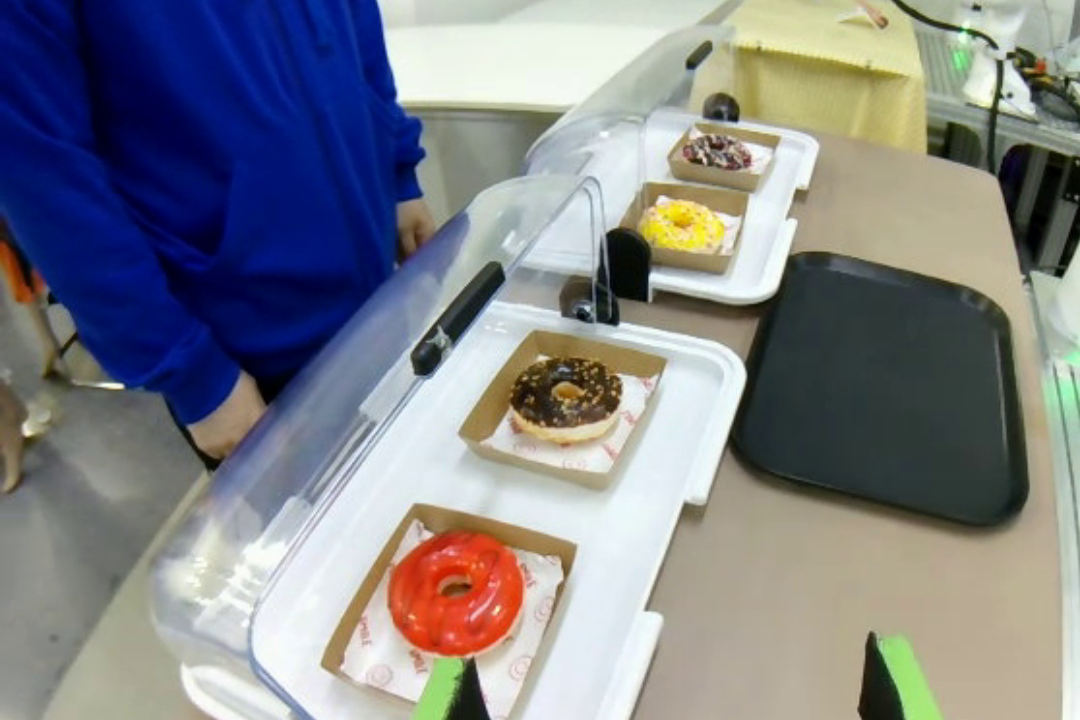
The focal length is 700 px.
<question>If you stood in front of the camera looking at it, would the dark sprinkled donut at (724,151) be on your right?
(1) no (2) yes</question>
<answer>1</answer>
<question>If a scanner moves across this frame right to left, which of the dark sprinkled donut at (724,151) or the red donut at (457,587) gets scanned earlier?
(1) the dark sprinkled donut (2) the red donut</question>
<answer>1</answer>
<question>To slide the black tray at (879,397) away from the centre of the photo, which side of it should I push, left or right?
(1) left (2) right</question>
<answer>1</answer>
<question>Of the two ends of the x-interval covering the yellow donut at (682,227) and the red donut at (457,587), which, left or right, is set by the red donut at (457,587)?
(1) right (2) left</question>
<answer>2</answer>
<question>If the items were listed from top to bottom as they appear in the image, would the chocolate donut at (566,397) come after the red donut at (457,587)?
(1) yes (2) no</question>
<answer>2</answer>
